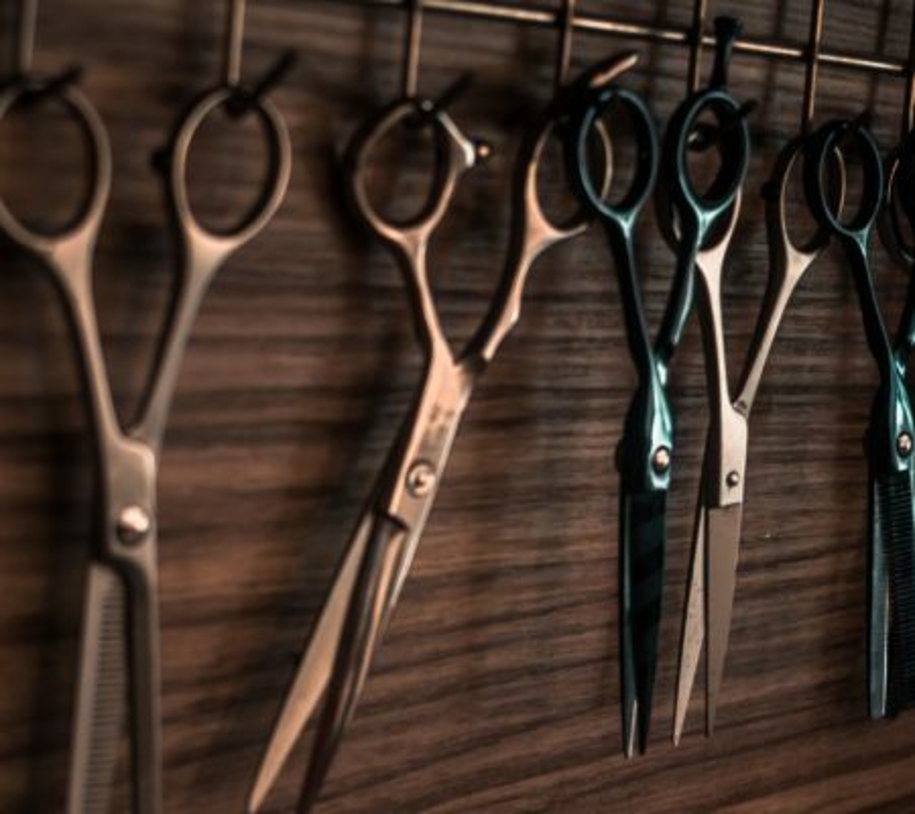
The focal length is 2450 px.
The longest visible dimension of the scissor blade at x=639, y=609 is 60 mm.
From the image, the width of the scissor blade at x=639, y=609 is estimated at 9 mm.
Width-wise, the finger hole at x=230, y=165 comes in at 24 mm.
